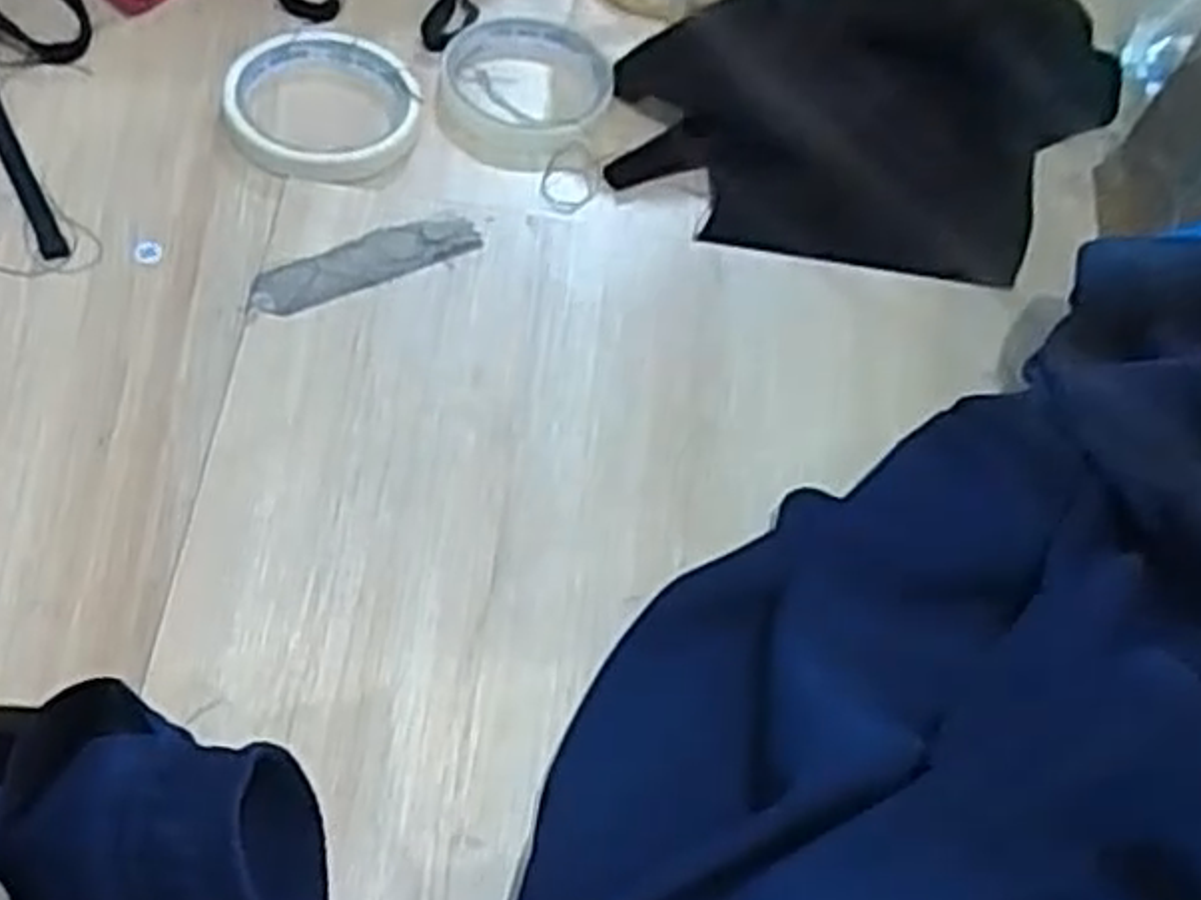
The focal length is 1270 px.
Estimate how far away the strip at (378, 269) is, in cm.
52.5
